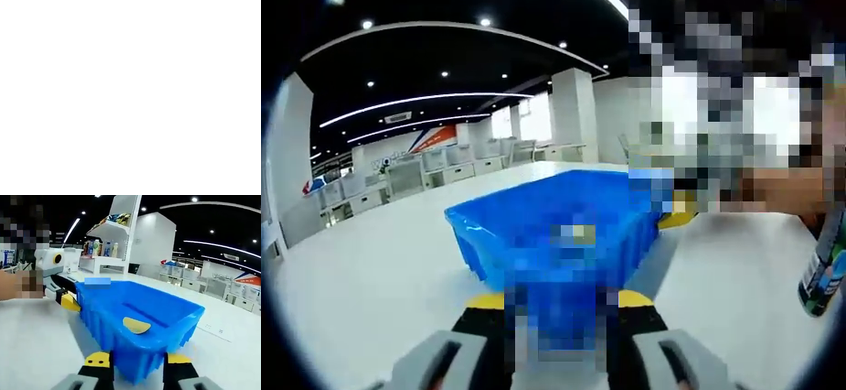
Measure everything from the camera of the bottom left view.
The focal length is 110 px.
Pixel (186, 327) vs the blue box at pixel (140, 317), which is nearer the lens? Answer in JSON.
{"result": "pixel (186, 327)"}
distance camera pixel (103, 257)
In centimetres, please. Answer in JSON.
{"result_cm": 99.9}
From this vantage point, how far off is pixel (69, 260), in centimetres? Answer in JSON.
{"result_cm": 92.6}
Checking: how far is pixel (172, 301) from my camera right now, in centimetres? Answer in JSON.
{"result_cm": 21.4}
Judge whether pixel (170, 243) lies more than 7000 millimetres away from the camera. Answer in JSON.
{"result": false}
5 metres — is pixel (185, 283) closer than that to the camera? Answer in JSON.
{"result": true}
